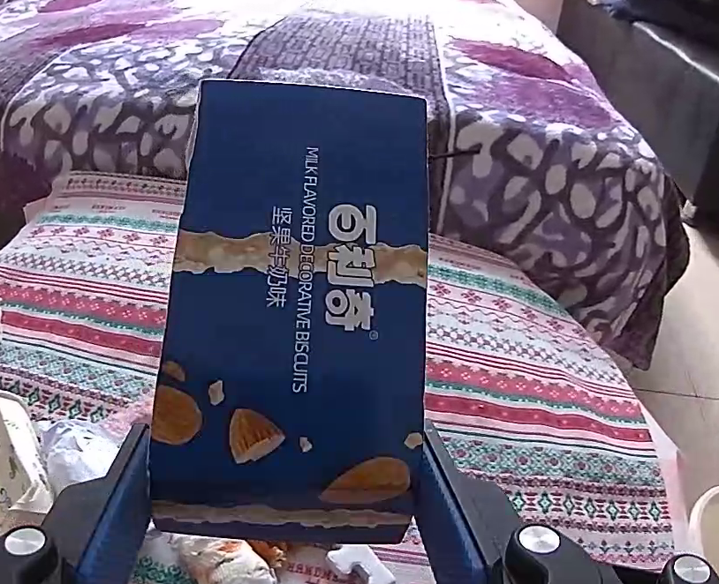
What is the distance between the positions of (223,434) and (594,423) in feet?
1.128

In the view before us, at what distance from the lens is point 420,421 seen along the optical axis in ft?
0.343

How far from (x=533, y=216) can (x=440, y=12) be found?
652 millimetres

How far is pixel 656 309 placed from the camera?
1.922 feet

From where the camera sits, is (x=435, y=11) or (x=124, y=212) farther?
(x=435, y=11)

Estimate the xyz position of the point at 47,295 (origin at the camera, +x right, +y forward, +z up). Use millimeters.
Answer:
(-257, 397, -3)

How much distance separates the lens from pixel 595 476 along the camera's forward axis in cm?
33.2

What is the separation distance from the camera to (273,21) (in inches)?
31.42

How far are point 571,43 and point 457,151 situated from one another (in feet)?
6.229

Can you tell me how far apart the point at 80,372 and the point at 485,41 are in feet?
2.624

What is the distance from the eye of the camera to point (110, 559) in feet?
0.242

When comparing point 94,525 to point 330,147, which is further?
point 330,147

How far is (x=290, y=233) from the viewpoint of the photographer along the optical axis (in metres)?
0.109

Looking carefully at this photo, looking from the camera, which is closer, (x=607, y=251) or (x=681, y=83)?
(x=607, y=251)

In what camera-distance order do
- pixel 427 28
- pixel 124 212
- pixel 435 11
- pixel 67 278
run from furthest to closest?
pixel 435 11 > pixel 427 28 > pixel 124 212 > pixel 67 278

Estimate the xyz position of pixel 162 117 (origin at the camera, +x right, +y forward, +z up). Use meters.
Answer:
(-0.212, 0.551, 0.195)

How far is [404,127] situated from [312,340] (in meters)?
0.053

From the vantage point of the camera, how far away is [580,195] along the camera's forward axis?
54.4 cm

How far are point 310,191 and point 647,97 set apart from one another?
5.264ft

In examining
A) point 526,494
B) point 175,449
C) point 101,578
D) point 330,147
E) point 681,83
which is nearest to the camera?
point 101,578

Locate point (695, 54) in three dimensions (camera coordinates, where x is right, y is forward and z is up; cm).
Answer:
(91.8, 114.8, 62.3)

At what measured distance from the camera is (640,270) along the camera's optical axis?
0.549 m

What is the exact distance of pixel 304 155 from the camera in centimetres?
11.4
